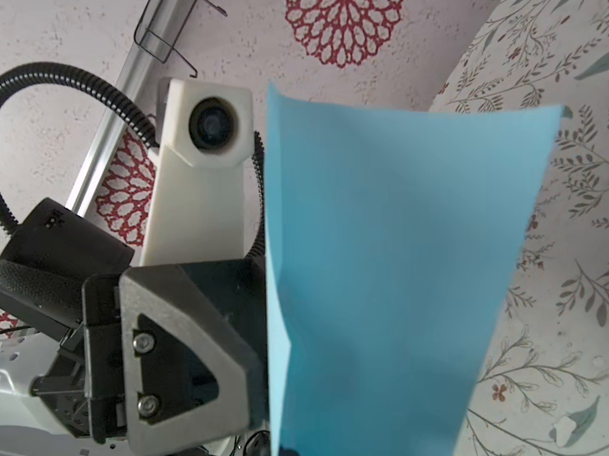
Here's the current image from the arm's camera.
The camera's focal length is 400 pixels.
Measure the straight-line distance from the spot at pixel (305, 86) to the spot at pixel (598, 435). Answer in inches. Roughly 19.8 inches.
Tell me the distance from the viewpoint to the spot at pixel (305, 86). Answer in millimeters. Roughly 594 millimeters.
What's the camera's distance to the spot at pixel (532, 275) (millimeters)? Roughly 304 millimeters.
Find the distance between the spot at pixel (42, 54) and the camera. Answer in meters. Roughly 0.514 meters.
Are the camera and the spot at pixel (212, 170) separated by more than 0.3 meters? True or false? False.
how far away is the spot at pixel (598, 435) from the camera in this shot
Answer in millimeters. Roughly 224 millimeters.
